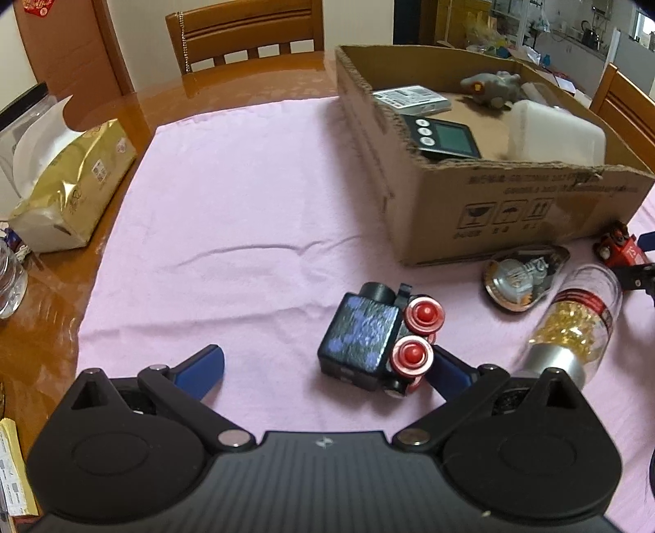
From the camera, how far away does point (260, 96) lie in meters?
0.331

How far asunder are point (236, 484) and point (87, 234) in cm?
25.8

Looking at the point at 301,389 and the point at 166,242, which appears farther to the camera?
the point at 166,242

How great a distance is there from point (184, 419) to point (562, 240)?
25.5 cm

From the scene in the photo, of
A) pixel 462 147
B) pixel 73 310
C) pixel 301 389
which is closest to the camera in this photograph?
pixel 301 389

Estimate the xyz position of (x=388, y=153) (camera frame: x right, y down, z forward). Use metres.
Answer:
(0.035, -0.066, 0.155)

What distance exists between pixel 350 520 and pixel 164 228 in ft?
0.738

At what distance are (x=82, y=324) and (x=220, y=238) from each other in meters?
0.122

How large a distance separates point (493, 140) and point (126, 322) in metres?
0.340

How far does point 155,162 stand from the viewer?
0.862 feet

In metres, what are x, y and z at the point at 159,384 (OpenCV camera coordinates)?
(-0.050, 0.033, 0.079)

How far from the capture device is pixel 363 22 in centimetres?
142.5

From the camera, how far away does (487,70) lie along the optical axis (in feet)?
0.910

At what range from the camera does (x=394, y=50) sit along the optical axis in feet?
0.863

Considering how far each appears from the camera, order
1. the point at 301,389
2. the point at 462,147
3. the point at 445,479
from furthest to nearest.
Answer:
the point at 462,147 → the point at 301,389 → the point at 445,479

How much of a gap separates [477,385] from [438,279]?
10.2 centimetres

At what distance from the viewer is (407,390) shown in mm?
123

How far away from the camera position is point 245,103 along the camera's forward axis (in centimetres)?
32.2

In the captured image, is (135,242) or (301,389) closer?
(301,389)

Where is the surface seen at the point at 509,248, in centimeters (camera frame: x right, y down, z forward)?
(12.3, -1.8, 17.4)

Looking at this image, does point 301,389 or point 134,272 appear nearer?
point 301,389

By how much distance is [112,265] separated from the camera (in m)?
0.192

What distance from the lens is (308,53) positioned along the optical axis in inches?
17.42
